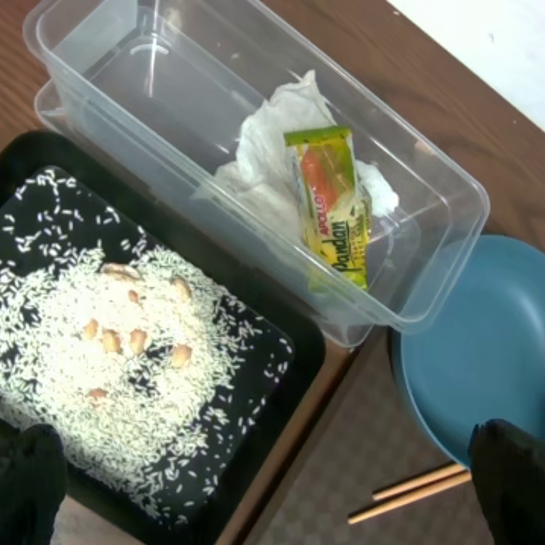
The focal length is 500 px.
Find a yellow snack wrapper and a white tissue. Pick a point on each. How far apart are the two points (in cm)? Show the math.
Yellow snack wrapper: at (333, 199), depth ≈ 39.7 cm
White tissue: at (255, 176), depth ≈ 40.5 cm
Gap across the image ≈ 6.6 cm
Depth gap = 40.5 − 39.7 = 0.8 cm
Straight-line distance = √(gap across the image² + depth gap²) = √(6.6² + 0.8²) = 6.6 cm
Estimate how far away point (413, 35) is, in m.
0.52
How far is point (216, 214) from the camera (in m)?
0.36
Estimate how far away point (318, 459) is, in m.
0.39
